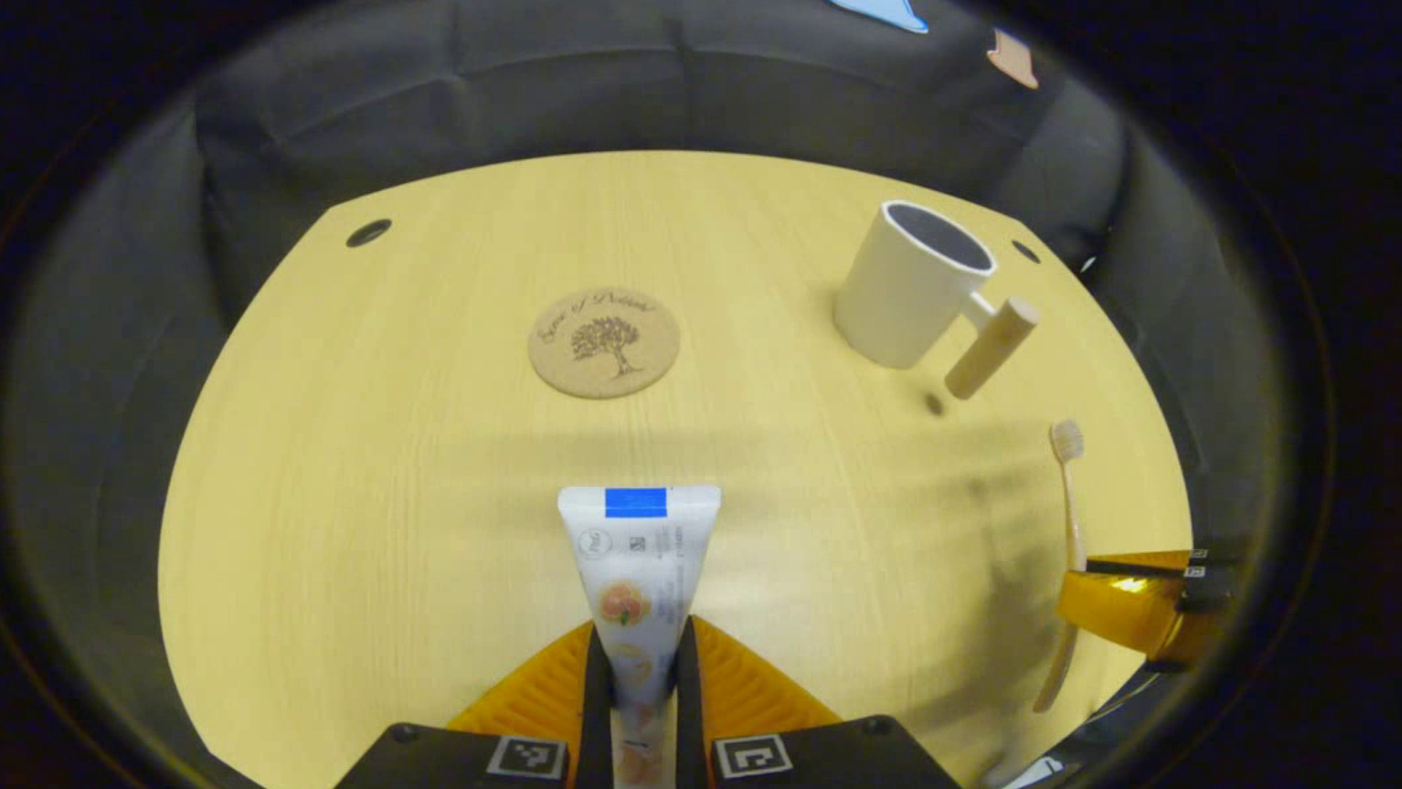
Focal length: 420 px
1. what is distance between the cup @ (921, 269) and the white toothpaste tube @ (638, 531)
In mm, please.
Around 239 mm.
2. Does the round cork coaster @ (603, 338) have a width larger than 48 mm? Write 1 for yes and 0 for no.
1
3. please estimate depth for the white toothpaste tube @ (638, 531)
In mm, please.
Estimated at 107 mm.
